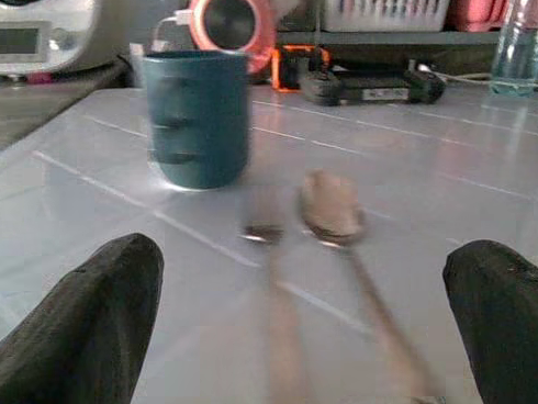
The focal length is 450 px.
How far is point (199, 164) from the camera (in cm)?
32.5
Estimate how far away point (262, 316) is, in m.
0.203
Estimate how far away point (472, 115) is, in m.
0.598
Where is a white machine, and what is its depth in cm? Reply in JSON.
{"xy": [8, 24], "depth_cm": 80.2}
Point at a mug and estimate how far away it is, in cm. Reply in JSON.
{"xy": [195, 89], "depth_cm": 29.1}
